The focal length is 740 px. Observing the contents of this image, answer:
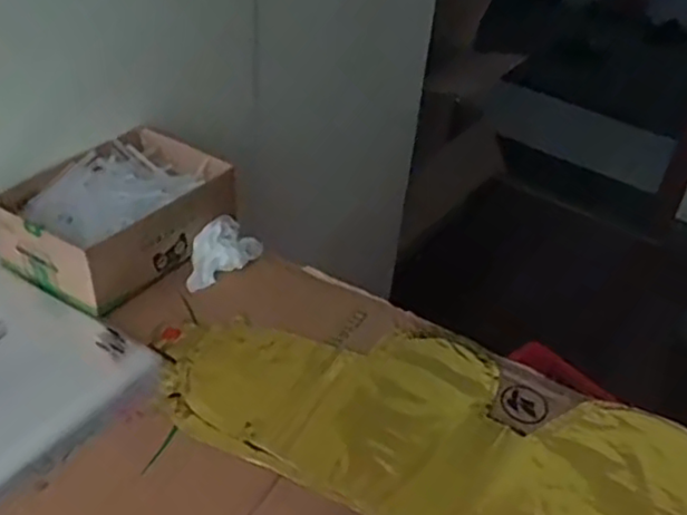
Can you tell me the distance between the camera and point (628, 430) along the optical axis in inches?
22.85

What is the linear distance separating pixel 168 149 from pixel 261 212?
58.2 centimetres

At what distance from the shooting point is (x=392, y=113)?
1.159 m

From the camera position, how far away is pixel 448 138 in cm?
126.7

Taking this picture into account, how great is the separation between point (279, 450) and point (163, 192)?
0.275 m

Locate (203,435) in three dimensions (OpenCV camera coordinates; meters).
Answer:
(-0.101, 0.129, 0.536)

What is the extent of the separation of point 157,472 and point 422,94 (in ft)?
2.710

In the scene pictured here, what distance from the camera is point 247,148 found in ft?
4.170

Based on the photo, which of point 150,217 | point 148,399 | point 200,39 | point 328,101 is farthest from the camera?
point 328,101

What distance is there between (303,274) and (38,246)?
230 mm

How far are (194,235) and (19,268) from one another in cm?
15.4

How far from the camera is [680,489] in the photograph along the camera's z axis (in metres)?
0.546

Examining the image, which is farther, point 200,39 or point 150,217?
point 200,39

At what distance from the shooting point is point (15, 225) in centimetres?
61.8

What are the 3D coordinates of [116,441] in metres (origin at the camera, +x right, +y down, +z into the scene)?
(-0.163, 0.132, 0.531)

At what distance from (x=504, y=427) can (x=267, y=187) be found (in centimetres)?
82.0

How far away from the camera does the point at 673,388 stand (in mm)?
1214

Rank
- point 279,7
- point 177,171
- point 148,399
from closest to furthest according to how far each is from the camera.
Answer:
point 148,399 → point 177,171 → point 279,7

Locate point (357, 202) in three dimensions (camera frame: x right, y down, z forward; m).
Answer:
(0.024, -0.096, 1.287)

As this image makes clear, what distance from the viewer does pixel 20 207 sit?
644mm

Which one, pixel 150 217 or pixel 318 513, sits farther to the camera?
pixel 150 217

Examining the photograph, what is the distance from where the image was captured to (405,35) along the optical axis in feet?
3.267

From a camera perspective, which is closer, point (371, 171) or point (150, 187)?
point (150, 187)
